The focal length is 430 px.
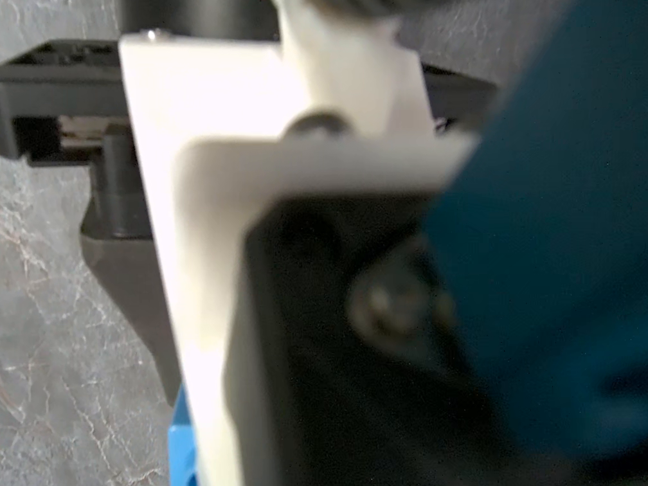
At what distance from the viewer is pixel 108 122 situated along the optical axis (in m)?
0.08

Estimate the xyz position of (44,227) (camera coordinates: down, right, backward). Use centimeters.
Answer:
(-0.5, -10.1, -14.1)

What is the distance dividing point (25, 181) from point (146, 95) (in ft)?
0.34

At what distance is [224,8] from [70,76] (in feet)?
0.10

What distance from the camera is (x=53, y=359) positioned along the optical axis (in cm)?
15.0

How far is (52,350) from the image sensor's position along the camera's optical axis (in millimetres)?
149

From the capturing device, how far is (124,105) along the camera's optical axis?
0.242 ft

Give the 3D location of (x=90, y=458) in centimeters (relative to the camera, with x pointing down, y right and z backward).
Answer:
(8.5, -9.9, -16.3)

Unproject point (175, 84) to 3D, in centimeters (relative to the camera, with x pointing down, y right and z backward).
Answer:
(-2.3, -2.3, -6.6)

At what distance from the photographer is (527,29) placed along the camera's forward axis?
0.620ft

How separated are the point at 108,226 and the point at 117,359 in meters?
0.10

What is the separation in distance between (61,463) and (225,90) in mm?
171

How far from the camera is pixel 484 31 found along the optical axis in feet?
0.60

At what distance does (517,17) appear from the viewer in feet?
0.61

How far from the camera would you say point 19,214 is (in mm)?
137

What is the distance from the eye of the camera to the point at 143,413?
0.548ft

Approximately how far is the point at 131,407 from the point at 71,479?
4.1 centimetres
